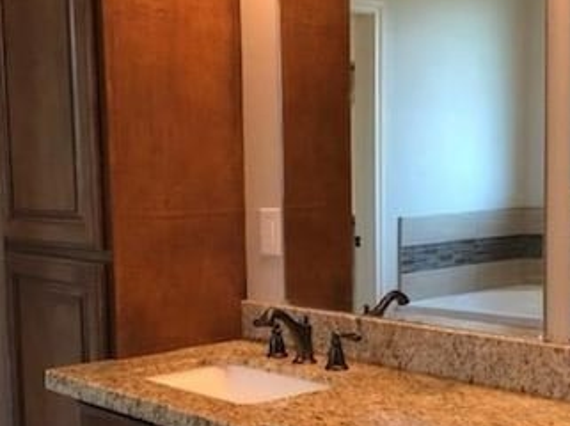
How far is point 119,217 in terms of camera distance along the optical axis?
93.8 inches

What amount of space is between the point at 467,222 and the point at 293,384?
0.55 metres

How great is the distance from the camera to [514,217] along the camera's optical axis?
2029 millimetres

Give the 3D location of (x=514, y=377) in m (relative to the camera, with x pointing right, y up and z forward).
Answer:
(0.48, -0.35, 1.96)

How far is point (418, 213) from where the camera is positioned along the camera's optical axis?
2267 millimetres

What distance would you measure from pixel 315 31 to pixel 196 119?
40cm

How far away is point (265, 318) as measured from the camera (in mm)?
2450

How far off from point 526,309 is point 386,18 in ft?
2.63

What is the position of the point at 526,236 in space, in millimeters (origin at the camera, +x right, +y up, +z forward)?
(516, -52, 2002)

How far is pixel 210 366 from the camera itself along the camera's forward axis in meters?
2.34

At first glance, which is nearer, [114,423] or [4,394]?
[114,423]

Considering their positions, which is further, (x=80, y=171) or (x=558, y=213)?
(x=80, y=171)

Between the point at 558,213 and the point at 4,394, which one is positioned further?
the point at 4,394

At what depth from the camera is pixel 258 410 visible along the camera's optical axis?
71.2 inches

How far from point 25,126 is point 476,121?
126 cm

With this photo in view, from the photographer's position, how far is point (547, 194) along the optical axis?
197cm

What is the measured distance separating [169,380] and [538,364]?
2.82 ft

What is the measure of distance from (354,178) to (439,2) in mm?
477

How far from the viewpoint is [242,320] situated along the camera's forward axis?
2.66m

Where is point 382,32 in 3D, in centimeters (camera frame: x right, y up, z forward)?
(24, 44, 233)

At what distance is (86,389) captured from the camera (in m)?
2.10

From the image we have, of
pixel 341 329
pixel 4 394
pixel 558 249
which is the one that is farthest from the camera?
pixel 4 394

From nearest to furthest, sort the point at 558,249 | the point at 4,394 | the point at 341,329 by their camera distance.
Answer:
the point at 558,249 < the point at 341,329 < the point at 4,394
